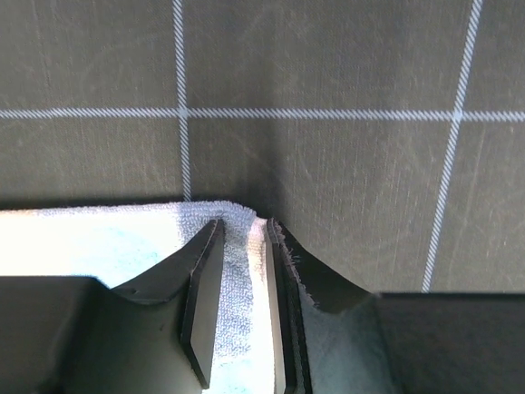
In the photo, does the towel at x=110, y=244 appear to the left of the hand? True or false?
true
